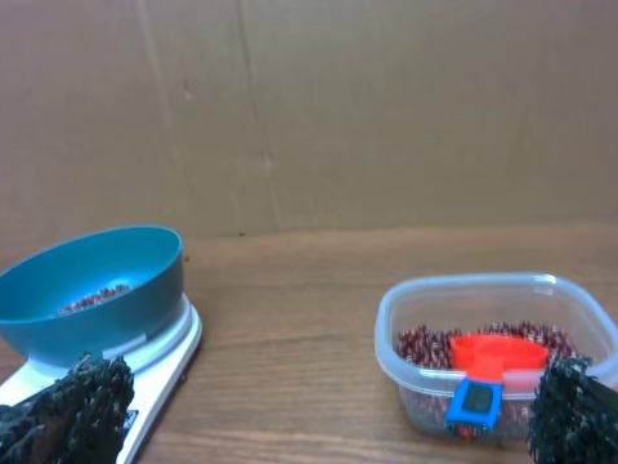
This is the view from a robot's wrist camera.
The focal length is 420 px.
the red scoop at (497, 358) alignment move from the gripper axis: 9.9 cm right, 11.0 cm down.
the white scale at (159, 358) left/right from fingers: 15.9 cm left.
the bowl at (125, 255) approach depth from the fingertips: 32.9 cm.
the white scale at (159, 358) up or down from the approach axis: Down.
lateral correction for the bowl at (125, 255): Left.
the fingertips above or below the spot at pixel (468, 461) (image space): Above.
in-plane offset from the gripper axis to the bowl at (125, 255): 23.4 cm left, 14.3 cm down.
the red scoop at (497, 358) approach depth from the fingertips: 13.2 cm.
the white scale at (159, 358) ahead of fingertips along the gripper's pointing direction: 21.4 cm.
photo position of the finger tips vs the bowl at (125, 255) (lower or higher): Lower.
